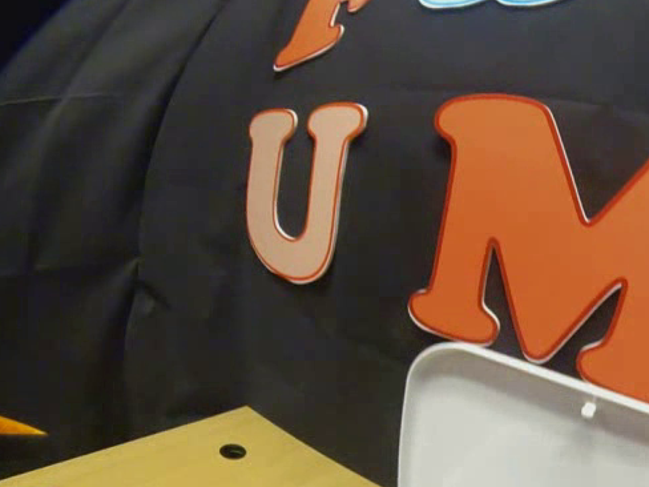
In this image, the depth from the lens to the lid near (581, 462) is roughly 0.13 meters.
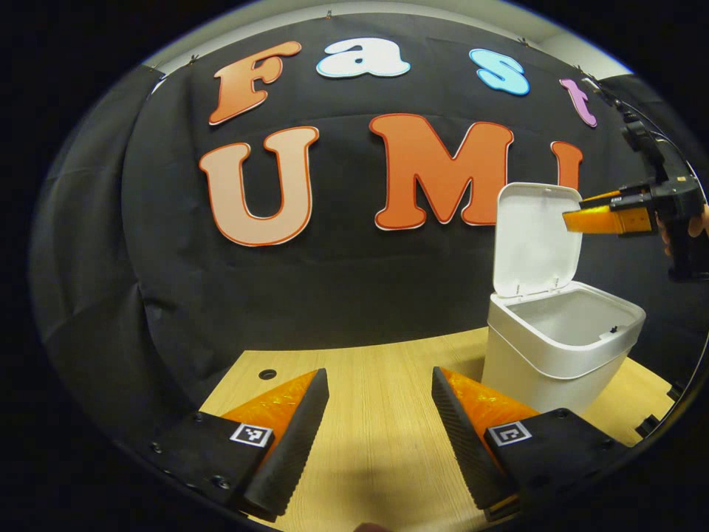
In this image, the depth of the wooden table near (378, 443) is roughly 0.31 meters.
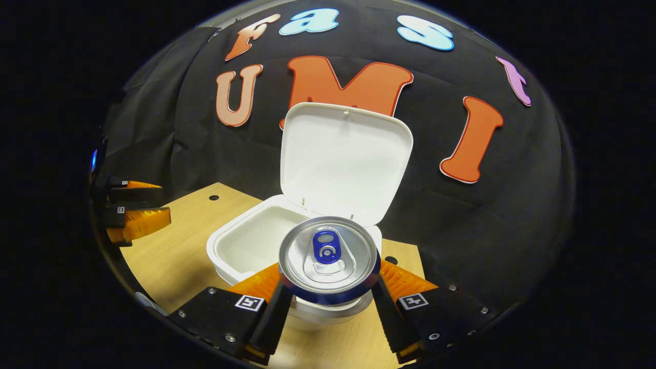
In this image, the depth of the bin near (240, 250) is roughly 0.21 meters.
